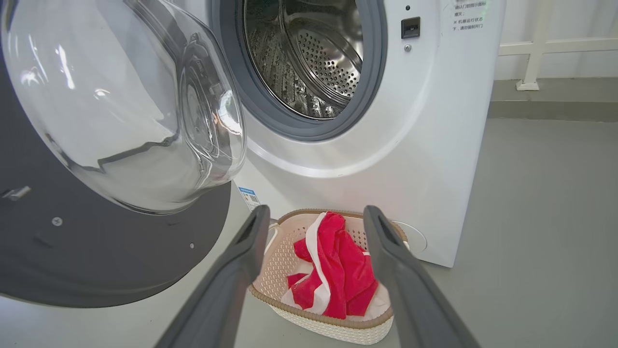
Depth to the clothes at (x=338, y=270), please.
Answer:
It's 42.8 cm away.
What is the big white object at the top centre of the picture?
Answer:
It is a front-loading washing machine.
Say whether the spot at (x=470, y=205) is located less than 130 cm from the camera that shot this.
Answer:
Yep
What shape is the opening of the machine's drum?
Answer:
The opening is round.
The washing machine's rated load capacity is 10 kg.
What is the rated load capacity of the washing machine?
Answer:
The washing machine's rated load capacity is 10 kg.
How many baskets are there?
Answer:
One basket.
